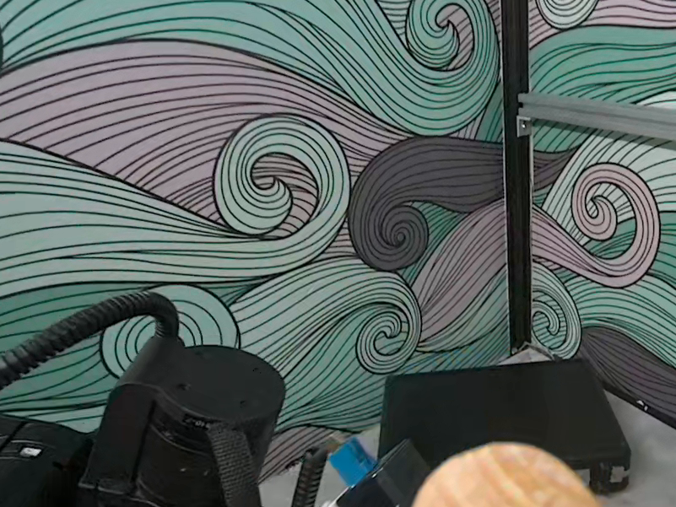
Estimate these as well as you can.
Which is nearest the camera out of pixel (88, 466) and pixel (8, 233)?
pixel (88, 466)
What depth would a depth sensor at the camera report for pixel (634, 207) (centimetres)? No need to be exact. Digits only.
72
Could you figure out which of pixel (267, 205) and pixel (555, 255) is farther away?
pixel (555, 255)
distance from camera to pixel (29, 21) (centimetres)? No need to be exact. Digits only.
62
